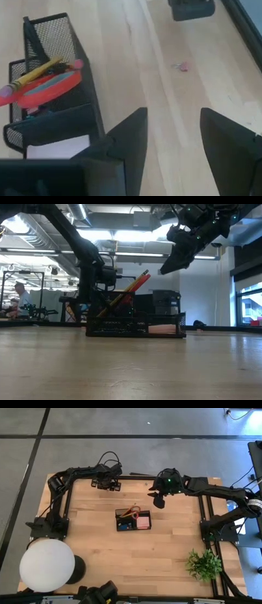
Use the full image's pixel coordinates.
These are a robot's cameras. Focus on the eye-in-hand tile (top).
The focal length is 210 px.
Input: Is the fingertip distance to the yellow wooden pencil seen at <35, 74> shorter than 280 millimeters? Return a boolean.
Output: true
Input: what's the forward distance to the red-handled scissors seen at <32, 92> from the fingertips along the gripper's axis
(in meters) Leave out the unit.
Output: 0.045
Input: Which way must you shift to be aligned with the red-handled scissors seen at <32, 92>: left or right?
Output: left
